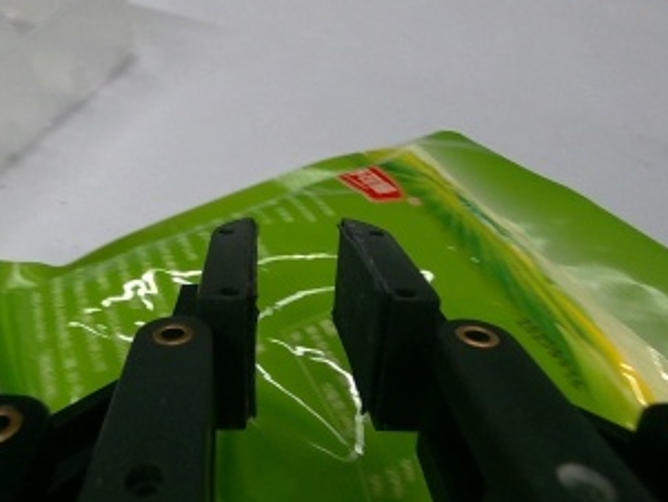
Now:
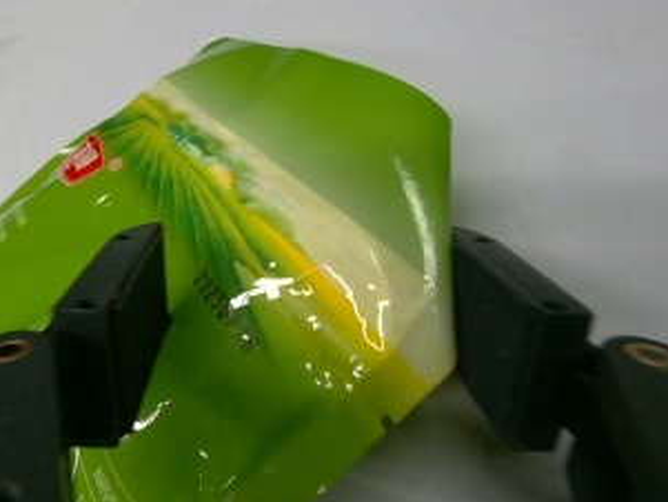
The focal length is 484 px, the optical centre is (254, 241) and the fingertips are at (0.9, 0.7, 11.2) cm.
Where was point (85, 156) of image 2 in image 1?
[380, 185]
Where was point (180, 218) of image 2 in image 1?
[492, 271]
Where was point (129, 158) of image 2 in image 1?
[426, 202]
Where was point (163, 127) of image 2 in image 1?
[451, 194]
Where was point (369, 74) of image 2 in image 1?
[632, 231]
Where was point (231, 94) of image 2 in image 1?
[495, 190]
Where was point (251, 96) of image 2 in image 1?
[517, 200]
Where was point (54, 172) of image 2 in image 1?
[351, 180]
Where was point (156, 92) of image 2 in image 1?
[422, 157]
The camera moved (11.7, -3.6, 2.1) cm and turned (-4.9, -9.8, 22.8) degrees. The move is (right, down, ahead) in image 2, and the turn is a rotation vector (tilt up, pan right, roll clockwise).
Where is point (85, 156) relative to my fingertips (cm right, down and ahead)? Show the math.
Same point in image 1: (380, 185)
Lens distortion: small
Without the rotation = (380, 185) rotated by (4.9, 9.8, -22.8) degrees = (431, 74)
Disparity in x = 431 - 85 = 346 px
Pixels from centre = 431 - 254 = 177 px
Depth = (focal length * move right - pixels from centre * move ahead) / disparity = (484 * 11.7 - 177 * 2.1) / 346 = (5662.8 - 371.7) / 346 = 5291.1 / 346 = 15.3 cm
Right of the camera = (x - centre x) * depth / focal length = (85 - 254) * 15.3 / 484 = -5.3 cm
Down from the camera = (y - centre y) * depth / focal length = (156 - 241) * 15.3 / 484 = -2.7 cm
Offset = (right, down, depth) - fingertips = (-5.3, -2.7, 15.3) - (0.9, 0.7, 11.2) = (-6.2, -3.4, 4.1) cm
Between the fingers? no
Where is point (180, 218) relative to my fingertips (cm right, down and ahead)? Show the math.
Same point in image 1: (492, 271)
Lens distortion: small
Without the rotation = (492, 271) rotated by (4.9, 9.8, -22.8) degrees = (589, 108)
Disparity in x = 589 - 180 = 409 px
Pixels from centre = 589 - 254 = 335 px
Depth = (focal length * move right - pixels from centre * move ahead) / disparity = (484 * 11.7 - 335 * 2.1) / 409 = (5662.8 - 703.5) / 409 = 4959.3 / 409 = 12.1 cm
Right of the camera = (x - centre x) * depth / focal length = (180 - 254) * 12.1 / 484 = -1.8 cm
Down from the camera = (y - centre y) * depth / focal length = (218 - 241) * 12.1 / 484 = -0.6 cm
Offset = (right, down, depth) - fingertips = (-1.8, -0.6, 12.1) - (0.9, 0.7, 11.2) = (-2.7, -1.3, 0.9) cm
Between the fingers? maybe
